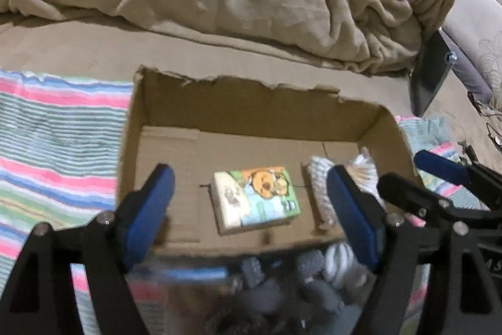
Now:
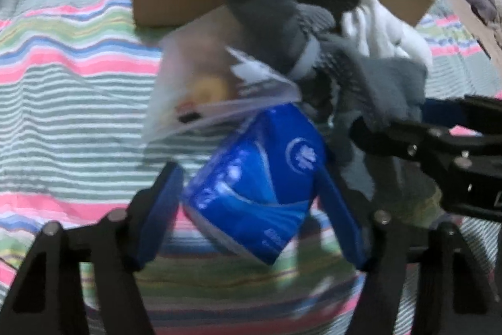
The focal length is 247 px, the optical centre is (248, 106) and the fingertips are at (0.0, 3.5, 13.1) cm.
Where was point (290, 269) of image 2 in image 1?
out of view
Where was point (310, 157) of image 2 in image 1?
out of view
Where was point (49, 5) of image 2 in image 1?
[31, 160]
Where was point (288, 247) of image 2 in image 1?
out of view
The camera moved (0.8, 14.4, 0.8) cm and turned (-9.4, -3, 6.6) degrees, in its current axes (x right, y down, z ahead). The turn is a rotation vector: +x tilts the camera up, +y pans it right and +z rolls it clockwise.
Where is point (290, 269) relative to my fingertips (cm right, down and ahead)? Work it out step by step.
Same point in image 1: out of view, so can't triangulate
Estimated depth ≈ 11.2 cm
Right of the camera ≈ 2.3 cm
Down from the camera ≈ 9.0 cm
From the fingertips = (right, down, depth) - fingertips = (2.3, 9.0, 11.2) - (0.0, 3.5, 13.1) = (2.3, 5.5, -1.9) cm
Between the fingers? no
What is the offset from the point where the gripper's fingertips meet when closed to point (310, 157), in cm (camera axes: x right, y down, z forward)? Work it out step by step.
Same point in image 1: out of view, so can't triangulate
Estimated depth ≈ 11.3 cm
Right of the camera ≈ 3.0 cm
Down from the camera ≈ 2.4 cm
From the fingertips = (right, down, depth) - fingertips = (3.0, 2.4, 11.3) - (0.0, 3.5, 13.1) = (3.0, -1.1, -1.8) cm
Between the fingers? maybe
